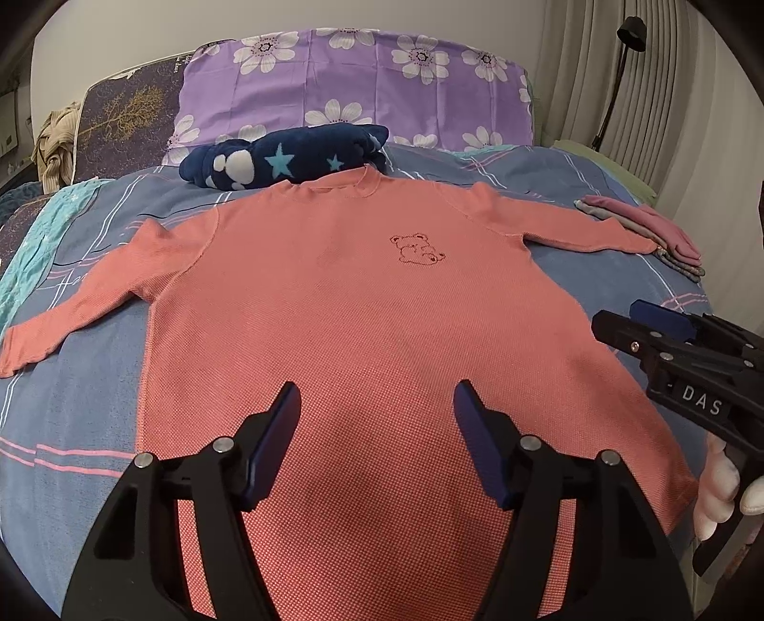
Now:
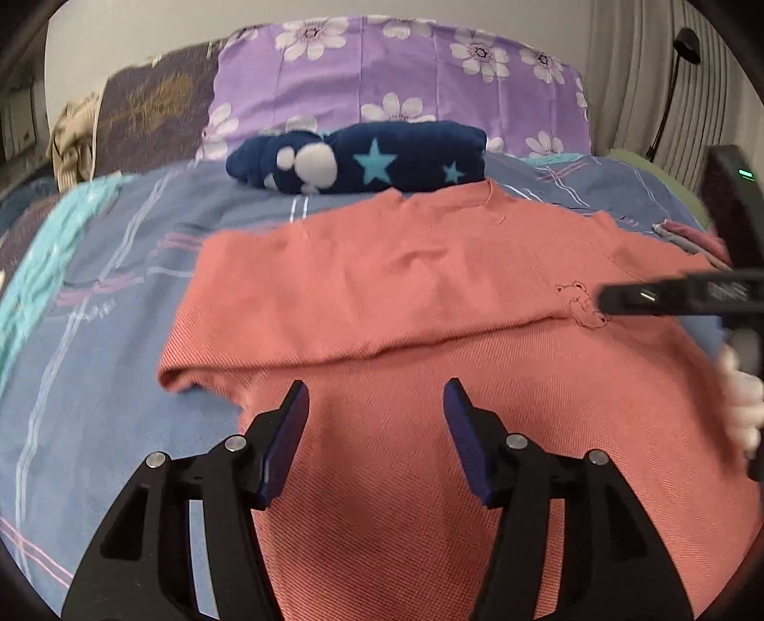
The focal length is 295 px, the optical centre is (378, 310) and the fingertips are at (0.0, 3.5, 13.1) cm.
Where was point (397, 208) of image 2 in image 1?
[283, 193]
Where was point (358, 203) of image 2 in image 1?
[259, 192]
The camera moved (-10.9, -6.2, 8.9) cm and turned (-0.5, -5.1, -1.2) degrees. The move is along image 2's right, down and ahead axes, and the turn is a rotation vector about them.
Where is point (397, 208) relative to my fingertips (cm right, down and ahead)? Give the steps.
In image 1: (283, 193)
Lens distortion: too large to triangulate
Depth by eye ~ 27.4 cm
Right of the camera ~ 1.8 cm
Down from the camera ~ -9.9 cm
Offset = (right, down, depth) - fingertips = (1.8, -9.9, 27.4) - (0.0, 3.5, 13.1) = (1.8, -13.4, 14.3) cm
Between the fingers? no
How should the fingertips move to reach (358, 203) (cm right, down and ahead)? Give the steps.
In image 1: (259, 192)
Lens distortion: too large to triangulate
Depth by eye ~ 28.3 cm
Right of the camera ~ -2.0 cm
Down from the camera ~ -10.8 cm
Offset = (right, down, depth) - fingertips = (-2.0, -10.8, 28.3) - (0.0, 3.5, 13.1) = (-2.0, -14.3, 15.2) cm
Between the fingers? no
